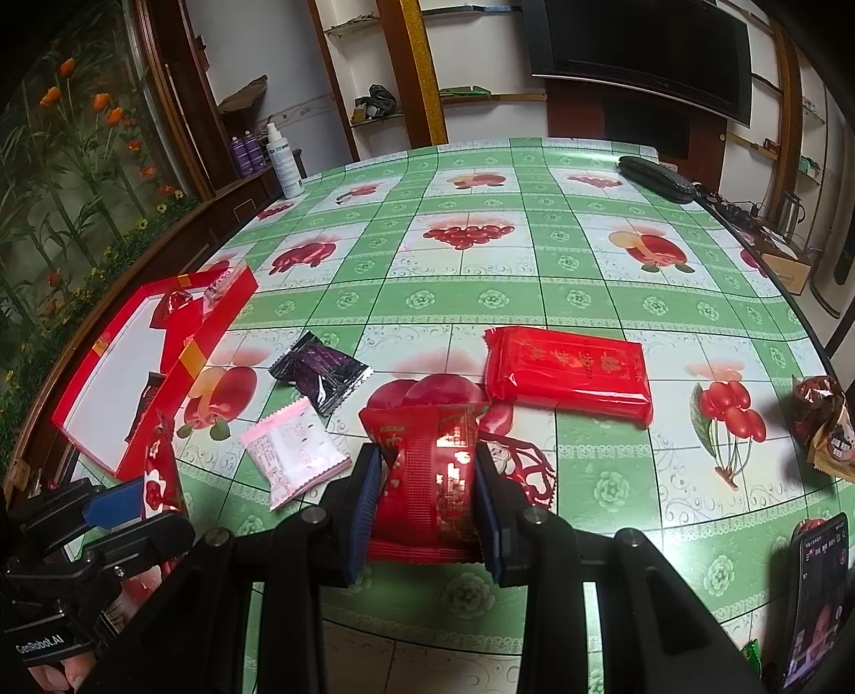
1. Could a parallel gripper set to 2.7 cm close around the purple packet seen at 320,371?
no
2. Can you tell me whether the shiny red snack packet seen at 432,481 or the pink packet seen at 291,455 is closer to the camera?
The shiny red snack packet is nearer the lens.
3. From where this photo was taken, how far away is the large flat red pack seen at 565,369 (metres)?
Roughly 0.175 m from the viewpoint.
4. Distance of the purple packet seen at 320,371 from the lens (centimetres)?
It's roughly 21.1 cm from the lens.
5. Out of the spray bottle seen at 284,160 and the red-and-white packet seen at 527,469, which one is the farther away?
The spray bottle sits farther back.
